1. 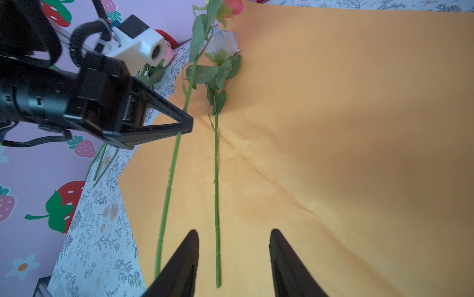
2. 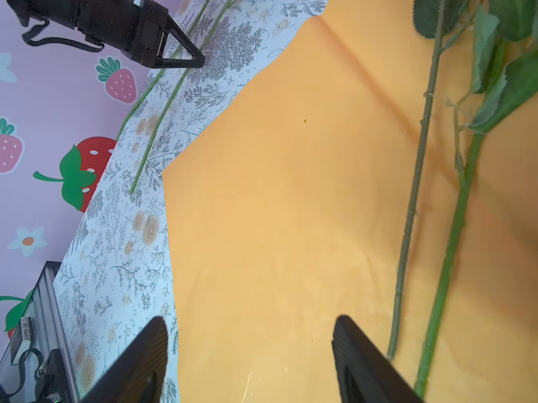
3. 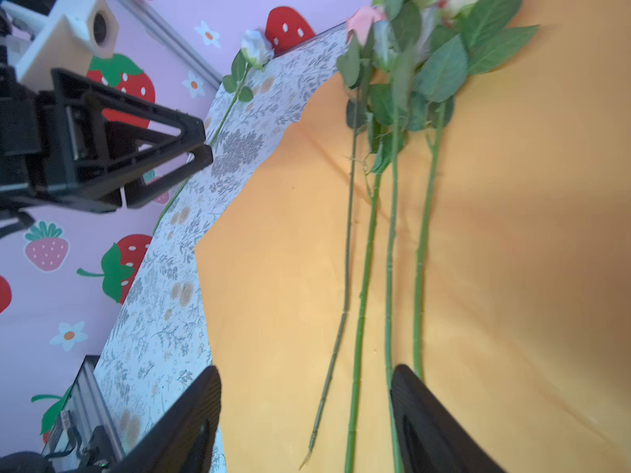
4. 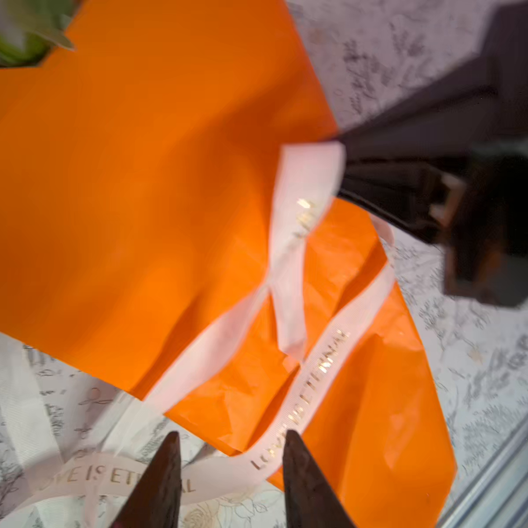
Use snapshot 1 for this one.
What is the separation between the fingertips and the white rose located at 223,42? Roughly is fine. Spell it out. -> Thirty-four centimetres
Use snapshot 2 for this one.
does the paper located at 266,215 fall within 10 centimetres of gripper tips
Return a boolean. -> False
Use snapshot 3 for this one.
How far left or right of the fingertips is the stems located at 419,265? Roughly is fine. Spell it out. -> Ten centimetres right
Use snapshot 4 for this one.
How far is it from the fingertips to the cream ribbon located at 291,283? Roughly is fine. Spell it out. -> Thirteen centimetres
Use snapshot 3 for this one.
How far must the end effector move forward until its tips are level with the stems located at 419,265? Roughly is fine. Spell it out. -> Thirteen centimetres
